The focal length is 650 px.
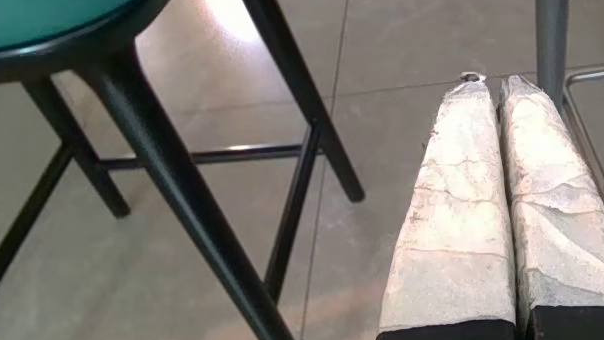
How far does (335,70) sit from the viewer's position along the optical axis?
1345 mm

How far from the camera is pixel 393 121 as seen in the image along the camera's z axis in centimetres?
118.3

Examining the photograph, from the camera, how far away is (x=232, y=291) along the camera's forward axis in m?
0.66

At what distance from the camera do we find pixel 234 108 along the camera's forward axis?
133.2 centimetres

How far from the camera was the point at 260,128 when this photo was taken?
126.5cm

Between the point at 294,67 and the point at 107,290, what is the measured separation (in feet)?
1.53

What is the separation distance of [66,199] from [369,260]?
0.59 m

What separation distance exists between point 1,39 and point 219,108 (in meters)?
0.89

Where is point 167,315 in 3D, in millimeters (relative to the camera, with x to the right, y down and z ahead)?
(-182, 206, 994)

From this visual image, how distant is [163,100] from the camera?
4.626 feet

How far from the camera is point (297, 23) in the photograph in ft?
5.00

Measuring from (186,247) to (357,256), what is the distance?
0.28 meters

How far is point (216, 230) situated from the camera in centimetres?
62.2

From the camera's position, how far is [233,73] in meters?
1.42

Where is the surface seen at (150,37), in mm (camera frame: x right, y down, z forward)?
(-344, -315, 1622)

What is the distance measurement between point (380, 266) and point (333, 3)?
79.8 centimetres

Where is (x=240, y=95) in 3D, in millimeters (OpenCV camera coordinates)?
(-115, -152, 1362)
